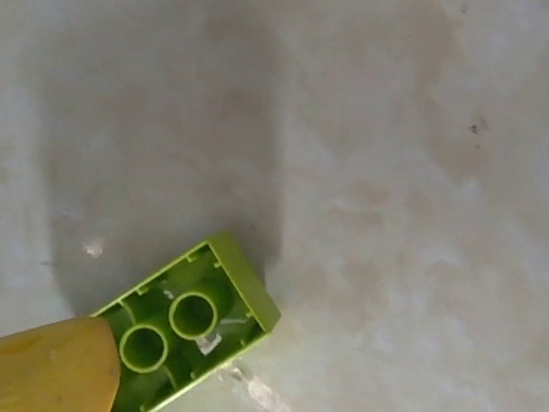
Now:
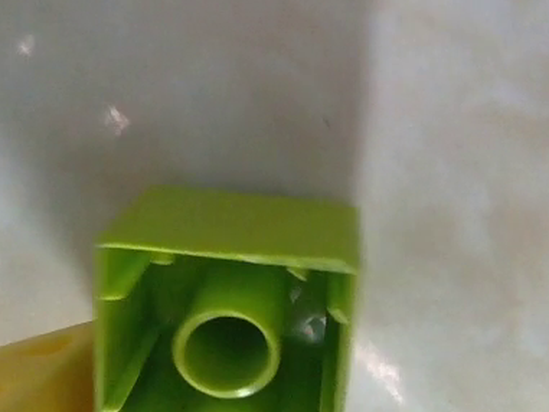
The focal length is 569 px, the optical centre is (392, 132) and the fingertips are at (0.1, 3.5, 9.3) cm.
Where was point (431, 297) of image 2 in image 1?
[320, 320]
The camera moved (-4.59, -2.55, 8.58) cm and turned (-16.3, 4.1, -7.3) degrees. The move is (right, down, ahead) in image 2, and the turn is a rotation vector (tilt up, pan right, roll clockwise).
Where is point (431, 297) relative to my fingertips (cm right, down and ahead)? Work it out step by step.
Same point in image 1: (320, 320)
Lens distortion: small
Without the rotation = (320, 320) rotated by (16.3, -4.1, 7.3) degrees = (270, 141)
Parallax in x = 270 - 431 = -161 px
Pixels from centre = 270 - 392 = -122 px
Depth = (focal length · move right - pixels from centre · move ahead) / parallax = (569 · (-4.59) - (-122) · 8.58) / (-161) = (-2611.71 - (-1046.76)) / (-161) = -1564.95 / (-161) = 9.7 cm
Right of the camera = (x - centre x) · depth / focal length = (431 - 392) · 9.7 / 569 = 0.7 cm
Down from the camera = (y - centre y) · depth / focal length = (297 - 132) · 9.7 / 569 = 2.8 cm
Offset = (right, down, depth) - fingertips = (0.7, 2.8, 9.7) - (0.1, 3.5, 9.3) = (0.6, -0.7, 0.4) cm
Would the fingertips close on that exact spot? maybe
